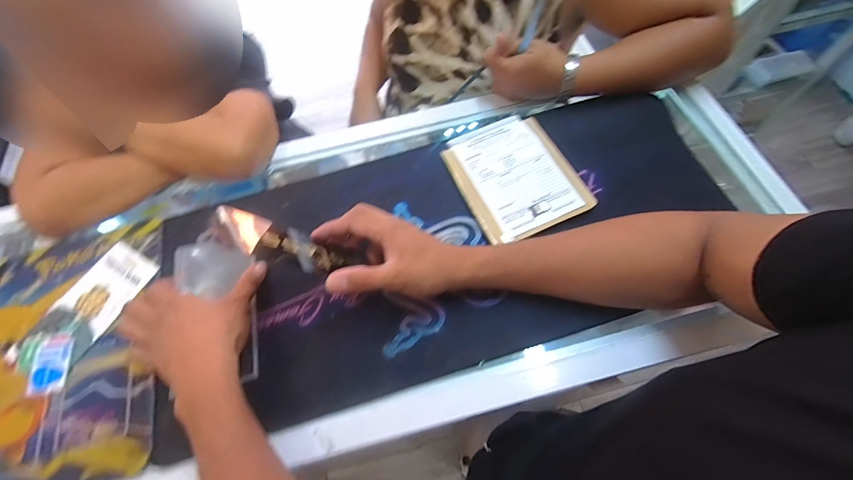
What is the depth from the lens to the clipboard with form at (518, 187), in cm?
47.7
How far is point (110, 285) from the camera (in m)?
0.450
